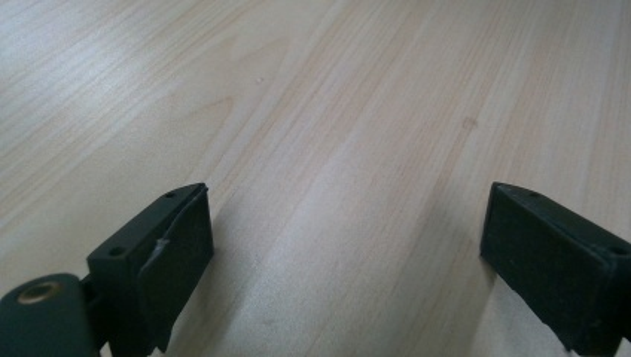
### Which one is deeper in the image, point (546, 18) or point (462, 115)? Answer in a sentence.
Measured from the camera, the farther of point (462, 115) and point (546, 18) is point (546, 18).

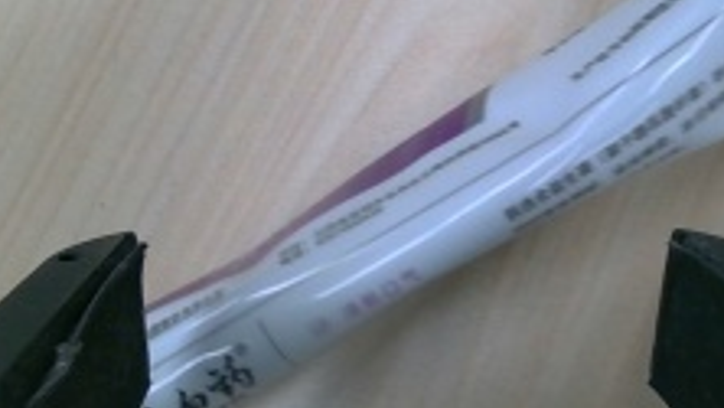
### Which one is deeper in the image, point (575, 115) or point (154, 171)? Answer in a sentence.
Measured from the camera, the farther of point (154, 171) and point (575, 115) is point (154, 171).

